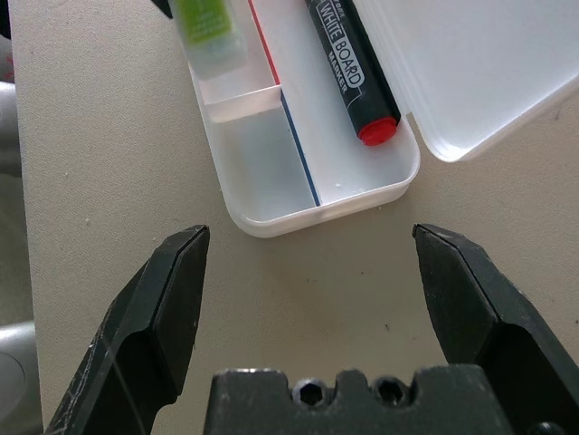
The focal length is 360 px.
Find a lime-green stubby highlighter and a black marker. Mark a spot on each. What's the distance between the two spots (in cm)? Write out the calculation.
Lime-green stubby highlighter: pixel (213, 41), depth ≈ 15.0 cm
Black marker: pixel (366, 95), depth ≈ 15.8 cm
Offset across the image ≈ 6.9 cm
Depth offset = 15.8 - 15.0 = 0.8 cm
Distance = √(offset across the image² + depth offset²) = √(6.9² + 0.8²) = 6.9 cm
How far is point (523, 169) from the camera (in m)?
0.17
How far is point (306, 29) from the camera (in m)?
0.18
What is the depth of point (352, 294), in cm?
15.4
